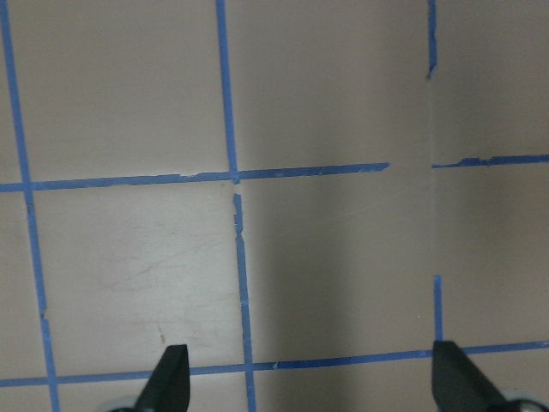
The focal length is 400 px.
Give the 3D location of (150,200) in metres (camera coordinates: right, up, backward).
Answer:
(-0.149, 0.009, -0.469)

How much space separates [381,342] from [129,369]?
0.313m

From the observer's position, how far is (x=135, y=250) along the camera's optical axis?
18.65 inches

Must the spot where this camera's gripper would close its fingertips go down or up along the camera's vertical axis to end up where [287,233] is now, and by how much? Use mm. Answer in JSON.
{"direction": "up", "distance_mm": 26}

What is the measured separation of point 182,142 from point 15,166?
19.3 cm

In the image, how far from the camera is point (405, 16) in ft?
1.521

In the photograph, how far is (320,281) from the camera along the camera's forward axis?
1.602 ft

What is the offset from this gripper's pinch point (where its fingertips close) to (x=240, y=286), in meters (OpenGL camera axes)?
(-0.057, -0.038, -0.324)

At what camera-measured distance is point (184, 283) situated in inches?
18.92

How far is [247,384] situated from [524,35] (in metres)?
0.541

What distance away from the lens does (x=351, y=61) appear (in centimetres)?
46.5

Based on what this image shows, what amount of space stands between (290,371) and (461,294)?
0.772 feet

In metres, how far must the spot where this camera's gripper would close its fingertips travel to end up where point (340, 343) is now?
0.362

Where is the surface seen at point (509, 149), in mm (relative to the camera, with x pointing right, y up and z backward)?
(284, 71, -484)

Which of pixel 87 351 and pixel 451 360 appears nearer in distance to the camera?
pixel 451 360

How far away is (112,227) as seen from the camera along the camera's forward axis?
47.0 cm

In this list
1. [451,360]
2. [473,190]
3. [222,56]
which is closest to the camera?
[451,360]

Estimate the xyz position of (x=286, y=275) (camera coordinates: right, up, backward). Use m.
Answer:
(0.012, -0.083, -0.486)

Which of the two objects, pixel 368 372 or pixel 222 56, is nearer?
pixel 222 56

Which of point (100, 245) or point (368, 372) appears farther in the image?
point (368, 372)

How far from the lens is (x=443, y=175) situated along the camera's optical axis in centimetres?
48.3

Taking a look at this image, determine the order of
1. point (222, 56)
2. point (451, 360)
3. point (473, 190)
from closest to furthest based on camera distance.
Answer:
point (451, 360) < point (222, 56) < point (473, 190)

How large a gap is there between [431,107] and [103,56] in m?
0.385

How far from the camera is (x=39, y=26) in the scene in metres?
0.444

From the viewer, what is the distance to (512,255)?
1.631 feet

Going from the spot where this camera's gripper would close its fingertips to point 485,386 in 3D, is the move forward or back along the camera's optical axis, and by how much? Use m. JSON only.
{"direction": "back", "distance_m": 0.048}

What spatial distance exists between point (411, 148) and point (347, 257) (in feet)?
0.499
